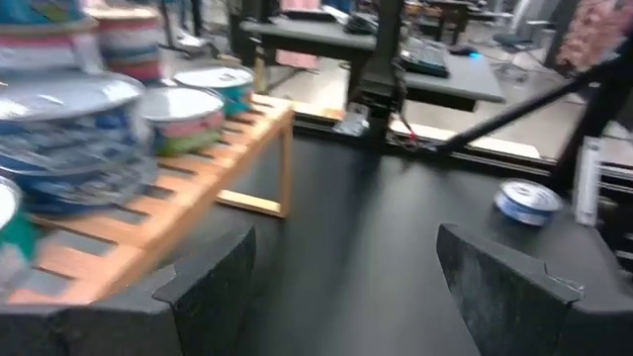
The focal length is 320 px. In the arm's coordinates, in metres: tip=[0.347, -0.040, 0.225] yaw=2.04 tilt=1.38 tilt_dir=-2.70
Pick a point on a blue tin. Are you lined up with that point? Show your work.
Blue tin: pixel (49, 16)
Going straight down, the gripper lands: below the image
Gap right in the image ≈ -0.221 m
Gap up in the image ≈ 0.190 m
Image right, in the arm's axes = (cos(yaw), sin(yaw)) = (cos(2.04), sin(2.04)) = (-0.452, 0.892)
Image up, in the arm's axes = (-sin(yaw), cos(yaw)) = (-0.892, -0.452)
Move = gap right × image right + gap up × image up = -0.221 × (-0.452, 0.892) + 0.190 × (-0.892, -0.452) = (-0.070, -0.283) m
Target = tip + move = (0.347, -0.040) + (-0.070, -0.283) = (0.277, -0.323) m
Length of the move = √((-0.070)² + (-0.283)²) = 0.292 m
Lined up (within 0.02 m)? 0.292 ≥ 0.02, so no
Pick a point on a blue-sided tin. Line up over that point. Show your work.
Blue-sided tin: pixel (73, 125)
Going straight down, the gripper lands: below the image
Gap right in the image ≈ -0.140 m
Gap up in the image ≈ 0.074 m
Image right, in the arm's axes = (cos(yaw), sin(yaw)) = (cos(2.04), sin(2.04)) = (-0.452, 0.892)
Image up, in the arm's axes = (-sin(yaw), cos(yaw)) = (-0.892, -0.452)
Move = gap right × image right + gap up × image up = -0.140 × (-0.452, 0.892) + 0.074 × (-0.892, -0.452) = (-0.003, -0.158) m
Target = tip + move = (0.347, -0.040) + (-0.003, -0.158) = (0.344, -0.198) m
Length of the move = √((-0.003)² + (-0.158)²) = 0.158 m
Lined up already (within 0.02 m)? 0.158 ≥ 0.02, so no
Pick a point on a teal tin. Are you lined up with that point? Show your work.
Teal tin: pixel (227, 78)
Going straight down, the gripper lands: below the image
Gap right in the image ≈ -0.106 m
Gap up in the image ≈ 0.267 m
Image right, in the arm's axes = (cos(yaw), sin(yaw)) = (cos(2.04), sin(2.04)) = (-0.452, 0.892)
Image up, in the arm's axes = (-sin(yaw), cos(yaw)) = (-0.892, -0.452)
Move = gap right × image right + gap up × image up = -0.106 × (-0.452, 0.892) + 0.267 × (-0.892, -0.452) = (-0.190, -0.215) m
Target = tip + move = (0.347, -0.040) + (-0.190, -0.215) = (0.157, -0.255) m
Length of the move = √((-0.190)² + (-0.215)²) = 0.287 m
Lined up (within 0.02 m)? 0.287 ≥ 0.02, so no
